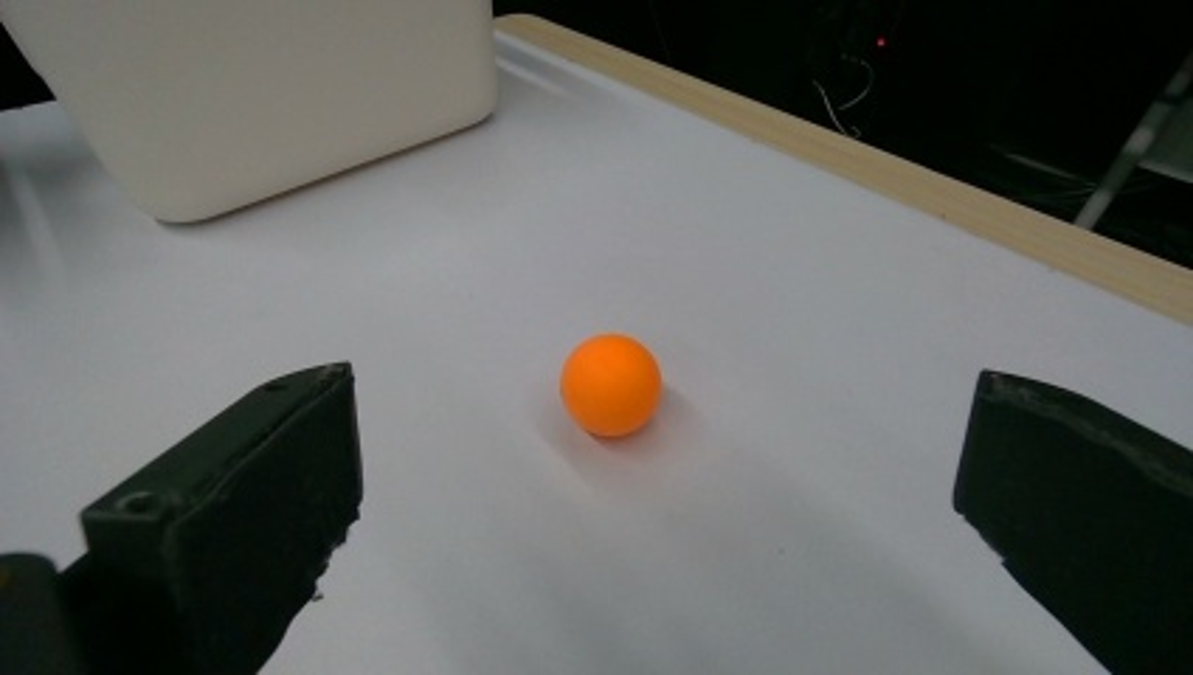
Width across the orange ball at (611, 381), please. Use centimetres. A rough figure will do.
For the orange ball at (611, 381), the width is 4 centimetres.
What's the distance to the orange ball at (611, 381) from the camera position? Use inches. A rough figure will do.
From where the picture was taken, the orange ball at (611, 381) is about 9 inches away.
